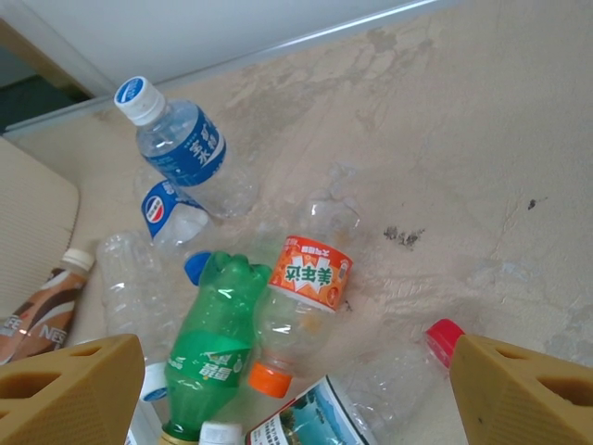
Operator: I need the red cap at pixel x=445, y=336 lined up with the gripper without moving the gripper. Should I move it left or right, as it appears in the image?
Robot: left
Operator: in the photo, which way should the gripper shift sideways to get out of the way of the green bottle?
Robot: right
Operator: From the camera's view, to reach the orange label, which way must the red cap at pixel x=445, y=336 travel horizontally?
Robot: left
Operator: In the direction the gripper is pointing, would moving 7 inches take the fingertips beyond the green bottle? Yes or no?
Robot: yes
